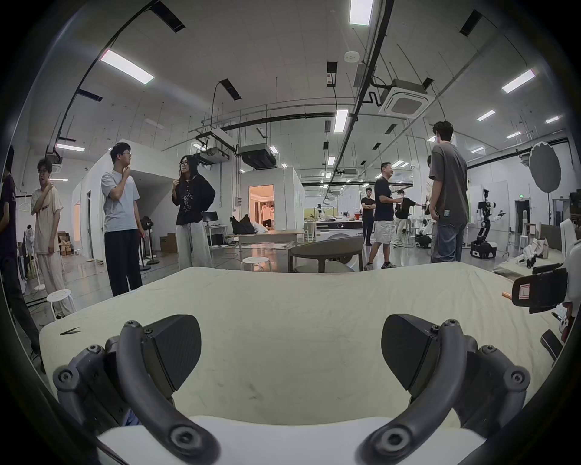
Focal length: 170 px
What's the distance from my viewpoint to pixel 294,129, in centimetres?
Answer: 724.7 centimetres.
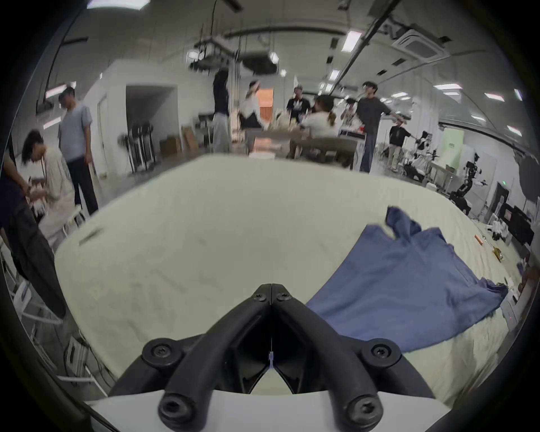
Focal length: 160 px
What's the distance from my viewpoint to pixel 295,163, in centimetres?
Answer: 94.4 centimetres.
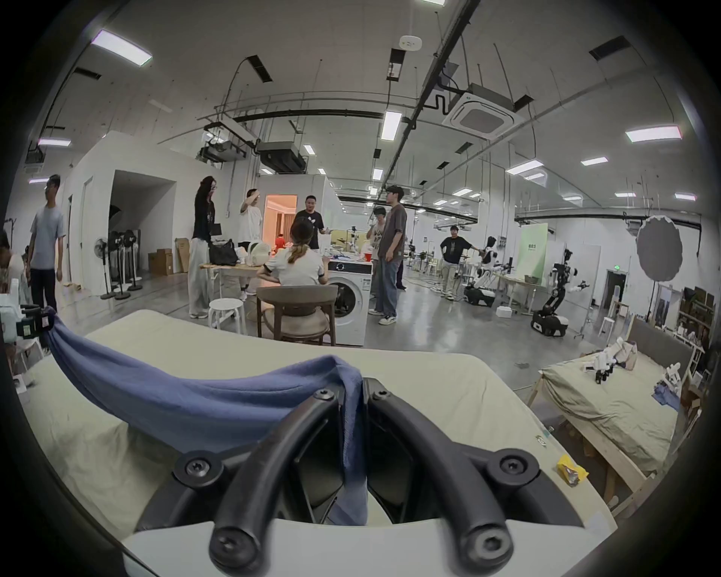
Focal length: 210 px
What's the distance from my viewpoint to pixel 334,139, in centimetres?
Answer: 719.9 centimetres.
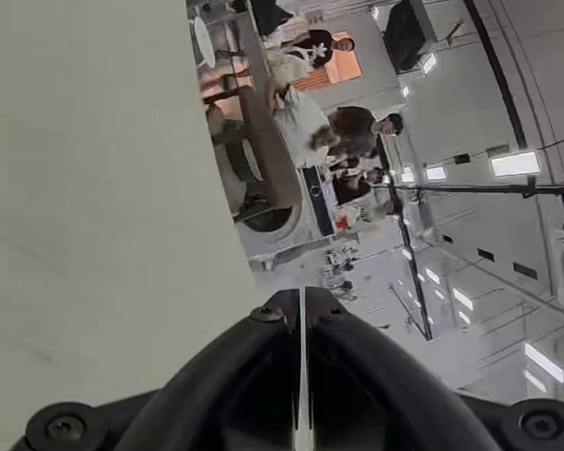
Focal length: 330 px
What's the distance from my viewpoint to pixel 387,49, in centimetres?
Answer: 632.0 centimetres.
